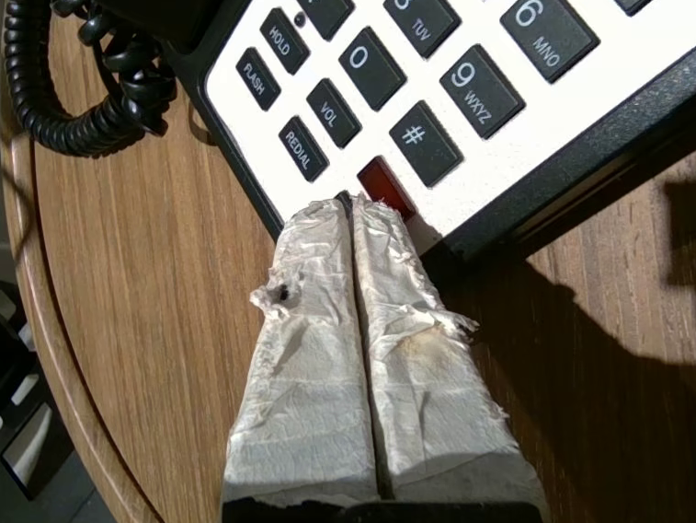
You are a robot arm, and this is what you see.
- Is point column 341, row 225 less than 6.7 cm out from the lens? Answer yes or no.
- no
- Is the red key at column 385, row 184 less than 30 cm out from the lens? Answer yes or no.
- yes
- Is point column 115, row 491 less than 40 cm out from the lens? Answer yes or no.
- yes
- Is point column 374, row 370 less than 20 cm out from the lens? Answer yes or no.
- yes
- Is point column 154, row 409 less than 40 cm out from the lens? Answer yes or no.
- yes
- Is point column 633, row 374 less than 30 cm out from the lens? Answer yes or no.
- yes
